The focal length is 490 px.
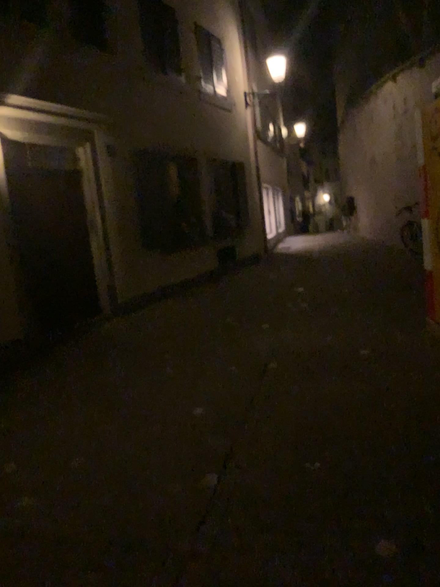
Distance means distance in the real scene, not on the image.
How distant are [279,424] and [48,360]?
2477mm

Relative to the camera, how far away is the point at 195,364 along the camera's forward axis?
175 inches

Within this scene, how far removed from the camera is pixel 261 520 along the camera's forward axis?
233cm

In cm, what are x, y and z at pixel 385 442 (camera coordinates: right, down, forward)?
(97, 91, 288)

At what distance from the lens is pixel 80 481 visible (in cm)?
285

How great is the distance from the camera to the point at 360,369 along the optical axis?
410 cm

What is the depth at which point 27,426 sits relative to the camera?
3.55 meters

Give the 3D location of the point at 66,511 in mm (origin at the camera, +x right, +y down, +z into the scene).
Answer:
(-799, 1174, 2588)

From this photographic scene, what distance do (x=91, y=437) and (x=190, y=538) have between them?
1.29 m

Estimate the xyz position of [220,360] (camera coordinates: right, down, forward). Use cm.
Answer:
(1, 68, 458)

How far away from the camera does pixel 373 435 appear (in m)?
2.98

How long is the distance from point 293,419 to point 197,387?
3.01 feet

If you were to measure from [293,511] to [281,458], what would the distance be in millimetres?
519

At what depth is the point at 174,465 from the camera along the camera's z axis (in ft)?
9.64

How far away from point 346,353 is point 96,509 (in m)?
2.72

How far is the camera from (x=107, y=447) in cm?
322

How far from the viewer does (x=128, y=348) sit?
4.95 m
